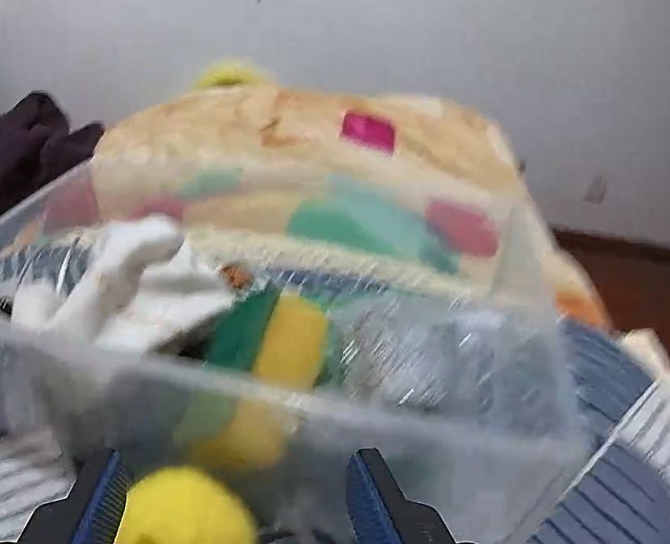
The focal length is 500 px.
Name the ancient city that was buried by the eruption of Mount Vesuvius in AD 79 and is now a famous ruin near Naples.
Pompeii
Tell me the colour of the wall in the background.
The wall is a pale grey or off-white.
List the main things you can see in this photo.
There is a clear plastic bin holding a white cloth item, a sponge and some clear crinkly plastic, with a round yellow object near the gripper, a patterned blanket, striped bedding and some dark fabric around it.
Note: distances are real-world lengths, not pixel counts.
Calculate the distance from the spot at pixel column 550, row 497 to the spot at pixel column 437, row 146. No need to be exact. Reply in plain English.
The Euclidean distance from the spot at pixel column 550, row 497 to the spot at pixel column 437, row 146 measures 695 millimeters.
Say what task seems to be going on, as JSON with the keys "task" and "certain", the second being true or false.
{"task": "picking up a round yellow object beside a clear plastic bin, perhaps to put it in the bin", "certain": false}
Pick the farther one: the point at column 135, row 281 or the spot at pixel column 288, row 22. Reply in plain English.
Out of the point at column 135, row 281 and the spot at pixel column 288, row 22, the one further from the camera is the spot at pixel column 288, row 22.
